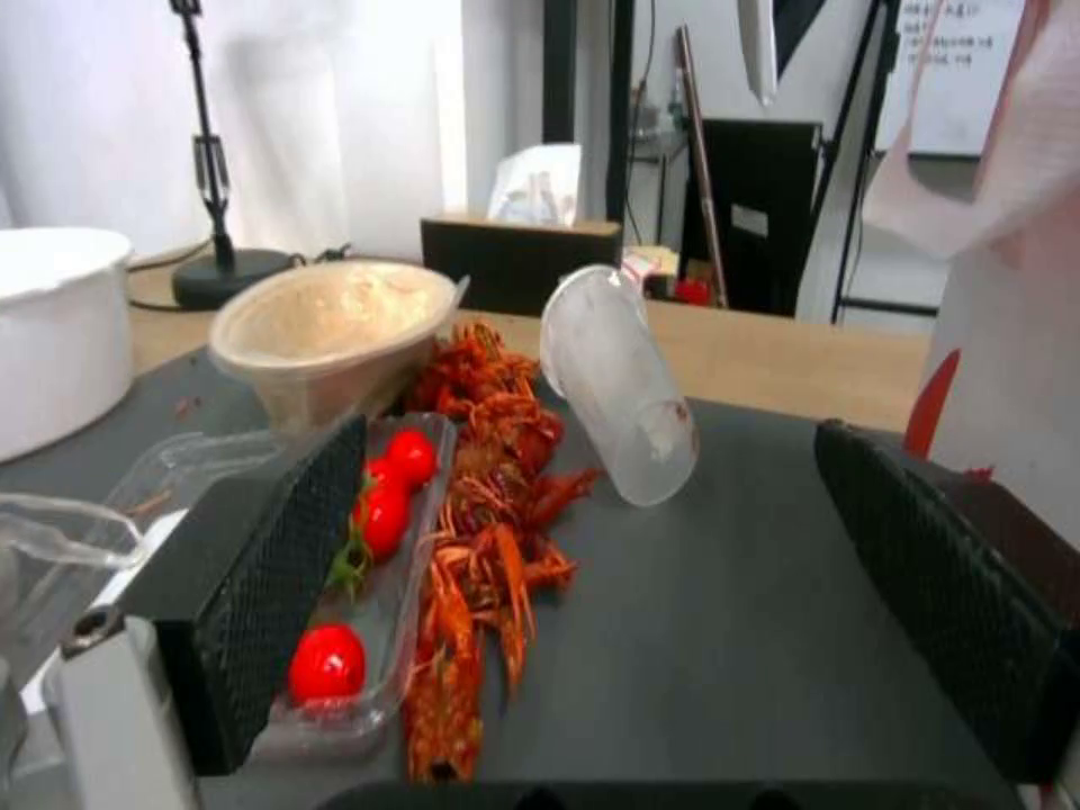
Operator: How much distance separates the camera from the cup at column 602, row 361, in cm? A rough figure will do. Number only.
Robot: 38
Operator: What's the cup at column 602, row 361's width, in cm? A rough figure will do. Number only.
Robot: 7
